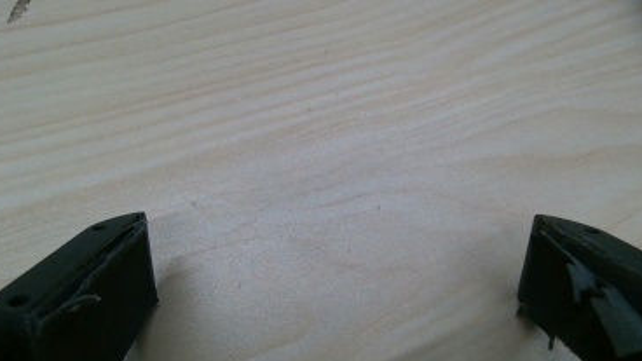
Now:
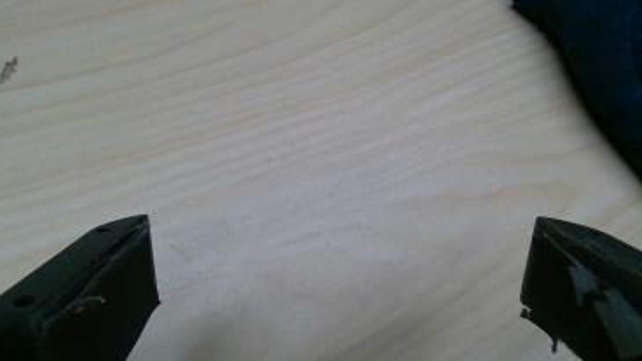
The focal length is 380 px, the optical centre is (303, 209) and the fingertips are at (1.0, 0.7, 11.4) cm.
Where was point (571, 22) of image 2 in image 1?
out of view
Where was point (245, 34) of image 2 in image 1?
out of view
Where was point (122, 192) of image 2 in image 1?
[138, 141]
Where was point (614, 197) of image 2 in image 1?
out of view
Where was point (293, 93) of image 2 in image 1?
[338, 37]
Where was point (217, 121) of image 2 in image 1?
[249, 65]
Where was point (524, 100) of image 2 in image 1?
[618, 49]
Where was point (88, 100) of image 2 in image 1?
[104, 41]
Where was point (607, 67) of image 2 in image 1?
out of view
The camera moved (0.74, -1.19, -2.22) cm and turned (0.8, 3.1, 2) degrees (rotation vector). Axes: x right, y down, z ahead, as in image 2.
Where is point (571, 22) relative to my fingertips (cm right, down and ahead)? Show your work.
Same point in image 1: out of view, so can't triangulate
Depth: about 16.2 cm
Right of the camera = (x - centre x) * depth / focal length = (571 - 303) * 16.2 / 380 = 11.4 cm
Down from the camera = (y - centre y) * depth / focal length = (22 - 209) * 16.2 / 380 = -8.0 cm
Offset = (right, down, depth) - fingertips = (11.4, -8.0, 16.2) - (1.0, 0.7, 11.4) = (10.4, -8.7, 4.8) cm
Is that point where the fingertips would close? no
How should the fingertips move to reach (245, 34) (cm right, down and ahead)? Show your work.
Same point in image 1: out of view, so can't triangulate
Depth: about 17.9 cm
Right of the camera = (x - centre x) * depth / focal length = (245 - 303) * 17.9 / 380 = -2.7 cm
Down from the camera = (y - centre y) * depth / focal length = (34 - 209) * 17.9 / 380 = -8.2 cm
Offset = (right, down, depth) - fingertips = (-2.7, -8.2, 17.9) - (1.0, 0.7, 11.4) = (-3.7, -8.9, 6.5) cm
Is that point where the fingertips would close? no
